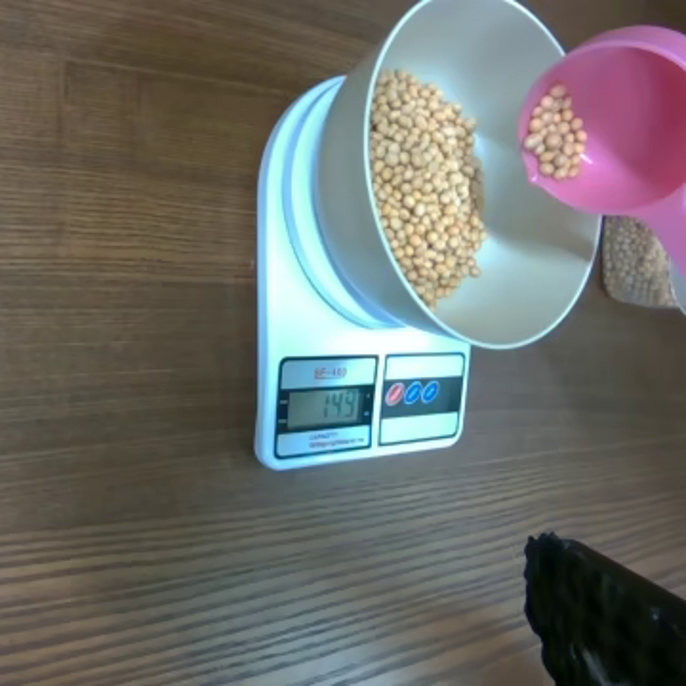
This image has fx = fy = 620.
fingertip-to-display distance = 0.247 metres
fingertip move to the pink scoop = 0.151 metres to the right, 0.061 metres up, 0.190 metres forward
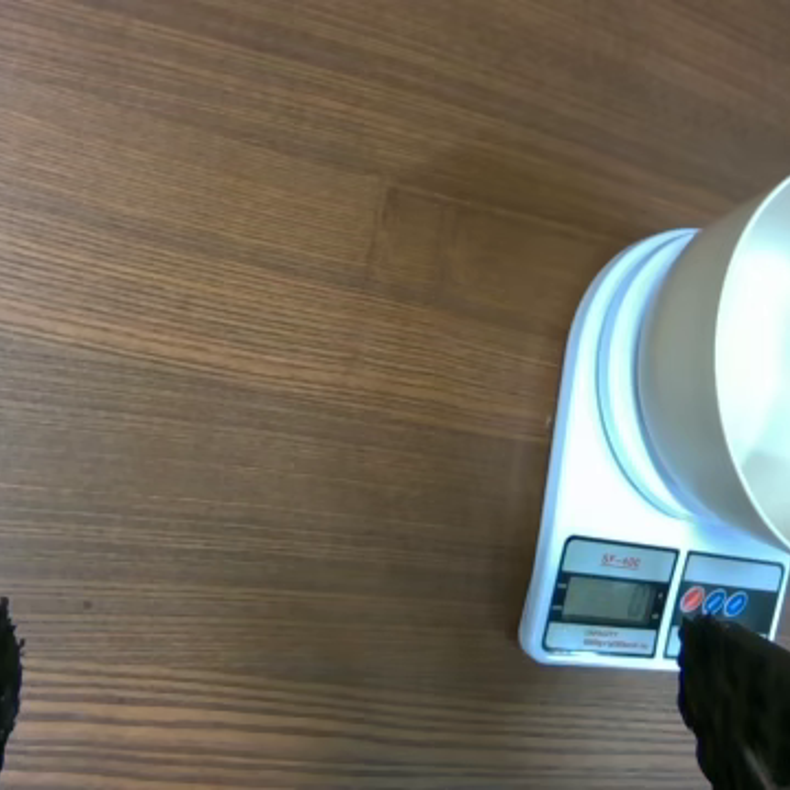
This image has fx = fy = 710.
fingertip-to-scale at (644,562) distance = 0.280 metres
